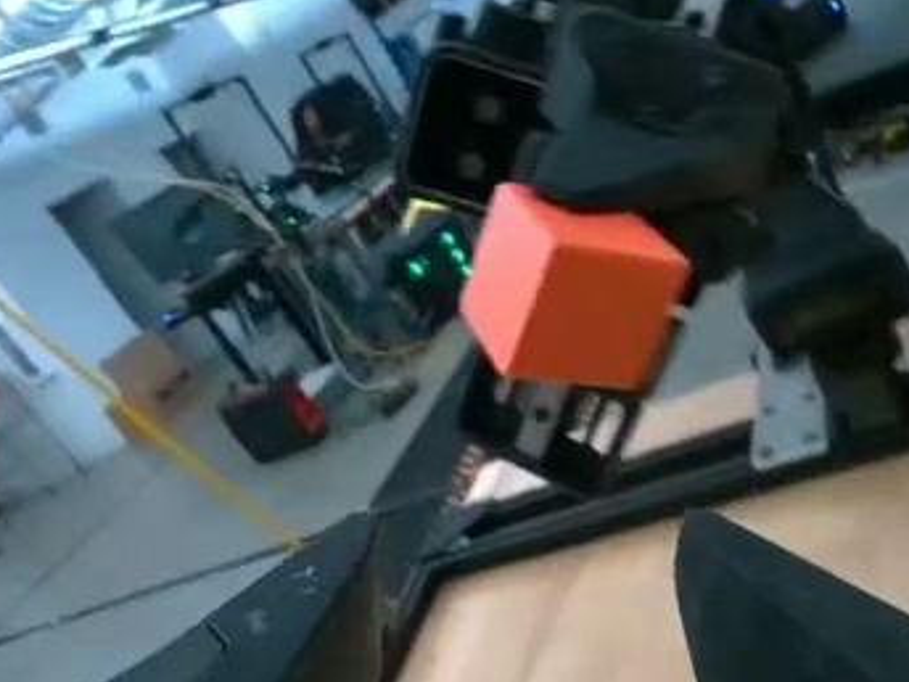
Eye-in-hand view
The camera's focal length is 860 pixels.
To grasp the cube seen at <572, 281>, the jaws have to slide right.
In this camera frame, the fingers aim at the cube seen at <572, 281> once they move up.
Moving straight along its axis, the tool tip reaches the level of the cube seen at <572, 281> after 2.2 inches.
